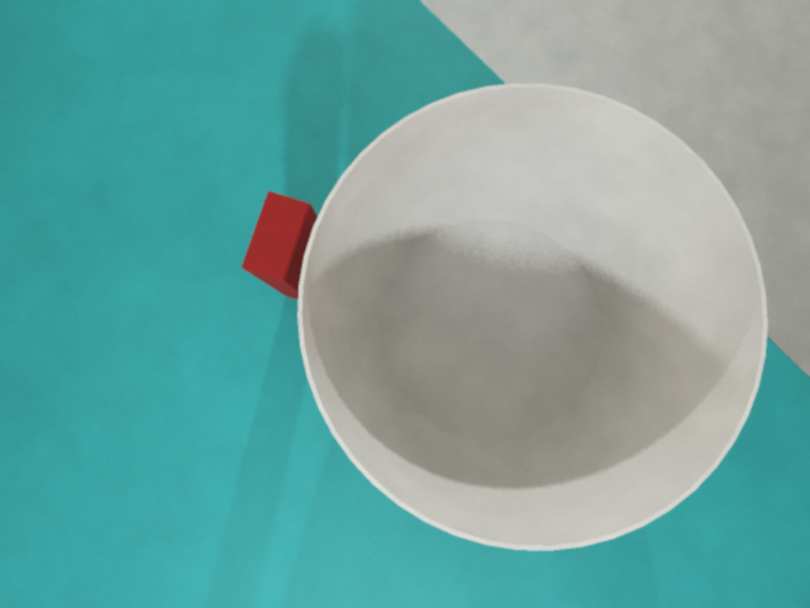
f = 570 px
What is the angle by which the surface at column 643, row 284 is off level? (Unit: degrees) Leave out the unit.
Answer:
73
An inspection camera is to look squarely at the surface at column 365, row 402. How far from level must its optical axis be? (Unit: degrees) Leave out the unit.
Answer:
15
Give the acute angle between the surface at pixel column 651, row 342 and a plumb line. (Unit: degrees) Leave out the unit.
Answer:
16
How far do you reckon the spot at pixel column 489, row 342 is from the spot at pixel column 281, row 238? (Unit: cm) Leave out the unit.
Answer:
14.1
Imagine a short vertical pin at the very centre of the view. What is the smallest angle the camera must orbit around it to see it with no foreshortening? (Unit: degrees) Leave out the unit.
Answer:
83
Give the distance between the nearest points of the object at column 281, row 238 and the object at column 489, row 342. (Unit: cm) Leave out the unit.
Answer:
1.1
